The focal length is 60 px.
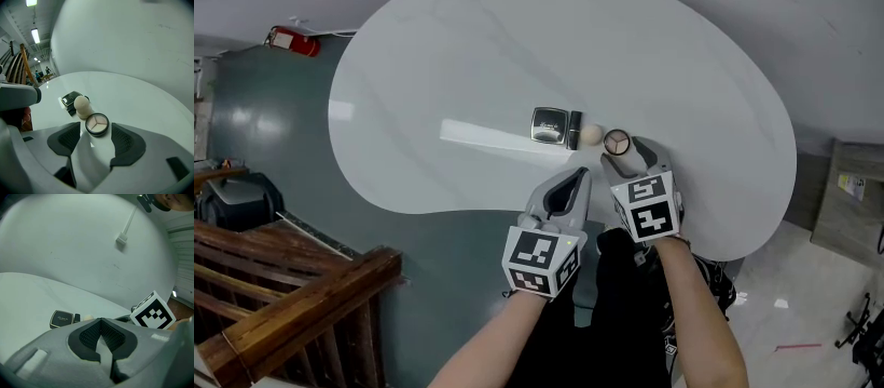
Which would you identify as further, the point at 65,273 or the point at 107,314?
the point at 65,273

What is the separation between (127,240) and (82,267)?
52.9 centimetres

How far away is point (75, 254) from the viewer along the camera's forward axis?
422mm

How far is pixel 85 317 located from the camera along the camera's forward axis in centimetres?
17.0

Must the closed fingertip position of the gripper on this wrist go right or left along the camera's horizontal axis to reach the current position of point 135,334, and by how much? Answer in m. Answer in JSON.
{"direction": "right", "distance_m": 0.025}

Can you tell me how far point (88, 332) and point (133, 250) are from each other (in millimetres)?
733

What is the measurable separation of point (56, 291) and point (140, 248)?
2.888 feet

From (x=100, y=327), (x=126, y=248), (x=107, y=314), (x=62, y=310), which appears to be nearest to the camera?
(x=100, y=327)

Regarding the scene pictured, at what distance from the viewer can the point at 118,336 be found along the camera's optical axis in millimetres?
60

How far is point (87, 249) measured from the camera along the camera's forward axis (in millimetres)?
420

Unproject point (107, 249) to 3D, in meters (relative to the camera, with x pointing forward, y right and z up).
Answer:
(0.437, 0.090, 0.366)

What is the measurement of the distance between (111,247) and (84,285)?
43.0 cm

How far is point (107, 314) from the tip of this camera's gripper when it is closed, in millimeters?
227

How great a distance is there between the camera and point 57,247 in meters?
0.38

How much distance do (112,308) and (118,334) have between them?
1.216 ft

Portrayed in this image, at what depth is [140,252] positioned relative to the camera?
0.47 metres

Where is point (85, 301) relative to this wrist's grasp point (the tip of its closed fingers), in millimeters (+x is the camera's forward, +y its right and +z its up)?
(247, -93, -14)

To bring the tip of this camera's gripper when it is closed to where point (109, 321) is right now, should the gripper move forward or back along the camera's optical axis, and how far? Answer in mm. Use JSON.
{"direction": "back", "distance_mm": 20}

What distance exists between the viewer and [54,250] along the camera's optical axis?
15.04 inches

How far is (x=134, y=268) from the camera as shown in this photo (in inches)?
20.53

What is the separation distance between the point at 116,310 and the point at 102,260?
434 millimetres

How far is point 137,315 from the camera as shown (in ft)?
0.27

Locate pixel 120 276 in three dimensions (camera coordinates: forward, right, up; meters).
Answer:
(0.534, 0.240, 0.144)

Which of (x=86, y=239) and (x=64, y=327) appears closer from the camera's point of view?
(x=64, y=327)

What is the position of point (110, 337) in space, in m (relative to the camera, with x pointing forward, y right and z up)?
(0.073, 0.020, -0.073)

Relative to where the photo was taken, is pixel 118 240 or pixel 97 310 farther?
pixel 118 240

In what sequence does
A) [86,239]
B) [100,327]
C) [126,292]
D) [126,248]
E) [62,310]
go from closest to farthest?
[100,327], [62,310], [86,239], [126,248], [126,292]
